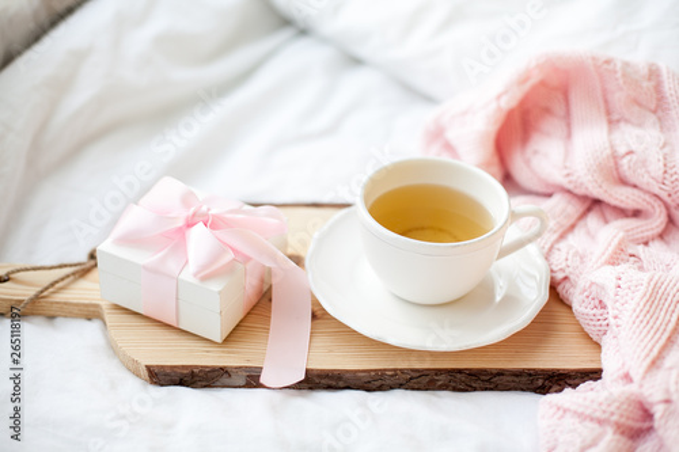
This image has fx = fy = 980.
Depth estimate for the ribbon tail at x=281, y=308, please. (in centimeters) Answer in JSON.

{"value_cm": 64.3}

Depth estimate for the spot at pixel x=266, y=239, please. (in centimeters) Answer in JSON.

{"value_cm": 64.9}

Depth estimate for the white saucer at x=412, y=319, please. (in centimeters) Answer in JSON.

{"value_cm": 62.8}

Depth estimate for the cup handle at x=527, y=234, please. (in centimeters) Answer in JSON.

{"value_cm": 63.3}

